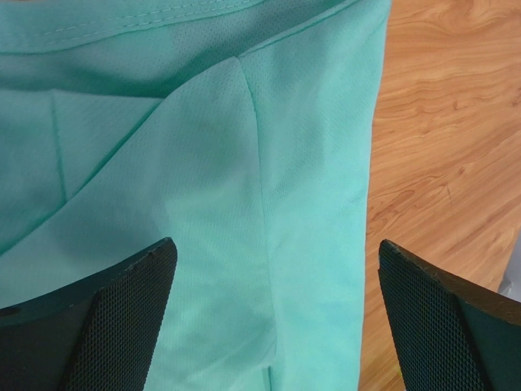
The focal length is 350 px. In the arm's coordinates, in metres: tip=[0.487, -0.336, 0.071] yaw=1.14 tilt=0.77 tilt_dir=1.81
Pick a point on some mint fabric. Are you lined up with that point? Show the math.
Mint fabric: at (141, 121)
Going straight down, the gripper lands at: (228, 210)
Gap right in the picture ≈ -0.036 m
Gap up in the picture ≈ 0.050 m
Picture right, in the arm's axes = (cos(yaw), sin(yaw)) = (cos(1.14), sin(1.14)) = (0.418, 0.909)
Picture up, in the arm's axes = (-sin(yaw), cos(yaw)) = (-0.909, 0.418)
Move = gap right * picture right + gap up * picture up = -0.036 * (0.418, 0.909) + 0.050 * (-0.909, 0.418) = (-0.060, -0.012) m
Goal = tip + move = (0.487, -0.336) + (-0.060, -0.012) = (0.427, -0.348) m
Length of the move = sqrt((-0.060)^2 + (-0.012)^2) = 0.061 m
Lined up (within 0.02 m)? 0.061 >= 0.02, so no
